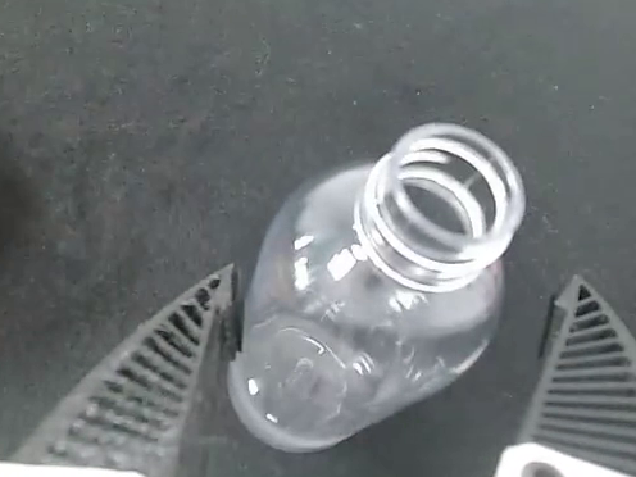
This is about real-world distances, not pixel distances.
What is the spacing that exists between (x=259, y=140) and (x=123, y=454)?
139mm

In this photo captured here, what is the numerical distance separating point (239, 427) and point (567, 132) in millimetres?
165

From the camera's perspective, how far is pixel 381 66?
0.23 meters

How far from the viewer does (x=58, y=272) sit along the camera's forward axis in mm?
180

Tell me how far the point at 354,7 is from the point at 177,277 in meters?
0.14

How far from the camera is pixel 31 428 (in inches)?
6.41

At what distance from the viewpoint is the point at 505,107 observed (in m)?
0.23

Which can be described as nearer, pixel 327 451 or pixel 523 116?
pixel 327 451

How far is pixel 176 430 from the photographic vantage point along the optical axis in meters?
0.09

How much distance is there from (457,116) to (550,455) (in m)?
0.17

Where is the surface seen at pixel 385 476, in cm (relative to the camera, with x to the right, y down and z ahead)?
(1.9, 6.8, 17.1)

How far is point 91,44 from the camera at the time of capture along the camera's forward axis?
21.5cm

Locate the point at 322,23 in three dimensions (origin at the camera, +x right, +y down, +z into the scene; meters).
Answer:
(0.002, -0.088, 0.234)

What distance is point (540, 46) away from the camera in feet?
0.81

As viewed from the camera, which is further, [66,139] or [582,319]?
[66,139]

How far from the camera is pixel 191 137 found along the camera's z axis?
20.5 cm

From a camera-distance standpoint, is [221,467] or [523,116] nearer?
[221,467]

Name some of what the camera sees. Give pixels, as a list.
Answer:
- uncapped bottle (337, 348)
